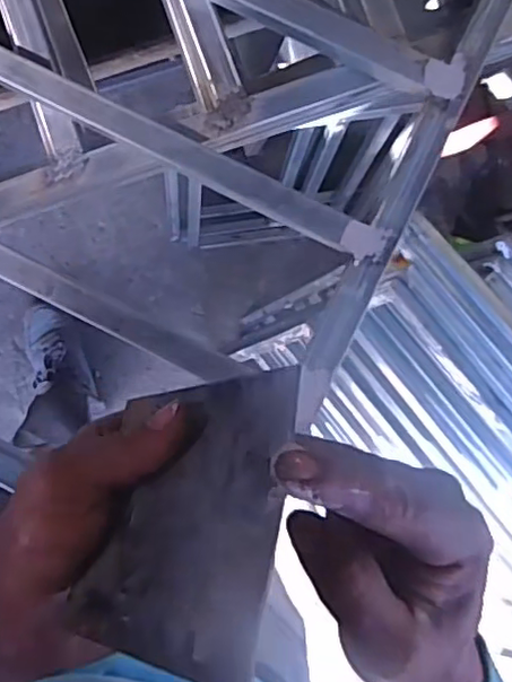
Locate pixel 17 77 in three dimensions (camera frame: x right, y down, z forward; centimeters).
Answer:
(-15.2, -16.8, 38.0)

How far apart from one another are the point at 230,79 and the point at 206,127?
3.5 cm

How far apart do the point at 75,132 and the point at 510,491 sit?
794mm

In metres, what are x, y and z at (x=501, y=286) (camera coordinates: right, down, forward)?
(0.279, -0.077, 0.862)

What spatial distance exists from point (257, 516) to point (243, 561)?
0.059ft

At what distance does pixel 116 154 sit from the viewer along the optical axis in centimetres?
41.6

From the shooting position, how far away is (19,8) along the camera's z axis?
39.6 centimetres

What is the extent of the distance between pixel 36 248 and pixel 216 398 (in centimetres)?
111.0

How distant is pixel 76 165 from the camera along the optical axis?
409 millimetres

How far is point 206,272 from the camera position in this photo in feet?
4.400

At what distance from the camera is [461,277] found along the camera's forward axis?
0.854 m

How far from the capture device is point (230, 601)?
0.812 feet

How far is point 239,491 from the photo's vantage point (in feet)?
0.903

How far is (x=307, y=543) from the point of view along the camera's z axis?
29.0 cm

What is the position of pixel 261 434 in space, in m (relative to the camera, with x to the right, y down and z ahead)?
(-0.002, 0.035, 0.286)

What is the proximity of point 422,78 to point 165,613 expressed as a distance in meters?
0.339

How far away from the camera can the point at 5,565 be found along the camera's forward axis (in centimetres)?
28.1
